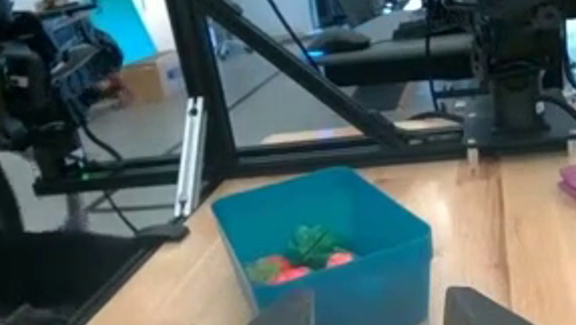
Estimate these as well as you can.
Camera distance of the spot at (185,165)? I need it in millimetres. 762
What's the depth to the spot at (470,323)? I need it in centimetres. 8.7
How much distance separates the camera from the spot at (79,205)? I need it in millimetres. 870
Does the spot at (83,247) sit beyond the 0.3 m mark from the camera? yep
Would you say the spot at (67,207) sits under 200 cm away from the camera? yep
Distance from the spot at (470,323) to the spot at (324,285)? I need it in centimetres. 31.9
